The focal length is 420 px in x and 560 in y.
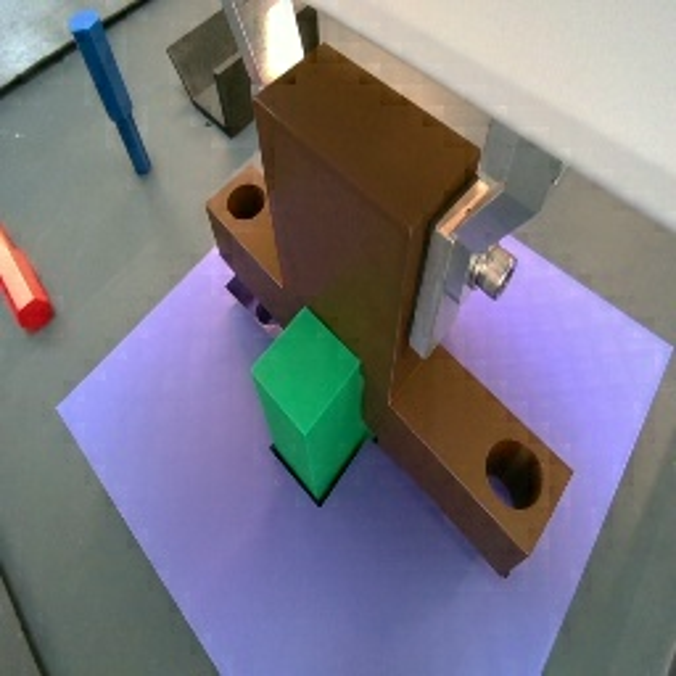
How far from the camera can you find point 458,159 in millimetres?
116

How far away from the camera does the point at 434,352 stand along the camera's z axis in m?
0.18

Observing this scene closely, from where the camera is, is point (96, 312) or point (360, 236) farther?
point (96, 312)

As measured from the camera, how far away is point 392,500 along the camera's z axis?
0.19 meters

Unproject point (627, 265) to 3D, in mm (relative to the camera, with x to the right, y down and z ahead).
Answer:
(218, -42, 300)

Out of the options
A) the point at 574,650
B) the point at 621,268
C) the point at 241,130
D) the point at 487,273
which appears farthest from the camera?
the point at 241,130

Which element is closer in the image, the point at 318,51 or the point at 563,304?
the point at 318,51

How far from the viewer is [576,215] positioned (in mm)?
323

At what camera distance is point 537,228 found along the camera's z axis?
1.047ft

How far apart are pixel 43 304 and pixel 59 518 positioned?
4.86 inches

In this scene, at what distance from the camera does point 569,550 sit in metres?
0.18

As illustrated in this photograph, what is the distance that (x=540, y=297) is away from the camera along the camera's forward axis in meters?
0.23

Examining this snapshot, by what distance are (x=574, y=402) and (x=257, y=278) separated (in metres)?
0.17

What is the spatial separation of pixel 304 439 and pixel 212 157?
0.948 feet

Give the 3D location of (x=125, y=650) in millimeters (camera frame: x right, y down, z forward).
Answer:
(-108, 123, 216)

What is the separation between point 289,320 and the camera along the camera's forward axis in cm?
20.7

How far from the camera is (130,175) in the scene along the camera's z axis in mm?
371

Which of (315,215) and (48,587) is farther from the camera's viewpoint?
(48,587)

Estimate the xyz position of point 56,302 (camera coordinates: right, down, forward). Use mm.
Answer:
(-211, -22, 316)

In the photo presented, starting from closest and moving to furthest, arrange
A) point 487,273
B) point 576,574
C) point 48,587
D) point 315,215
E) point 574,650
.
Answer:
point 487,273 < point 315,215 < point 576,574 < point 574,650 < point 48,587

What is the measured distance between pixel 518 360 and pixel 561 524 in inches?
2.46

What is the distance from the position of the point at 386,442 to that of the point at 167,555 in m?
0.10

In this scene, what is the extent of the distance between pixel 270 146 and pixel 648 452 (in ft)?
0.83
